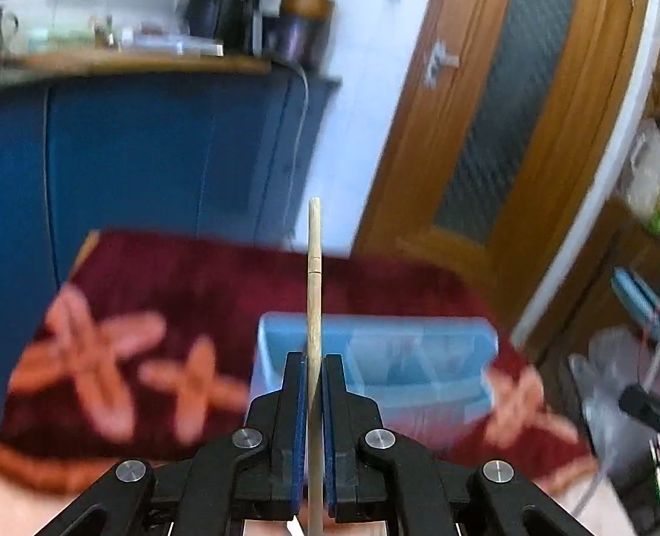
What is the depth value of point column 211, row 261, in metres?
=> Roughly 0.449 m.
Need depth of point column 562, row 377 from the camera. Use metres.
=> 0.574 m or so.
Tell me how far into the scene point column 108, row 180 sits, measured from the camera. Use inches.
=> 25.1 in.
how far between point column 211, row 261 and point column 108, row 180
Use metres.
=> ~0.383 m
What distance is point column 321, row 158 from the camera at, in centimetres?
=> Maybe 163.2 cm.
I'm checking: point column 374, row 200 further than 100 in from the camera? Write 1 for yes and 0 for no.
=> 0
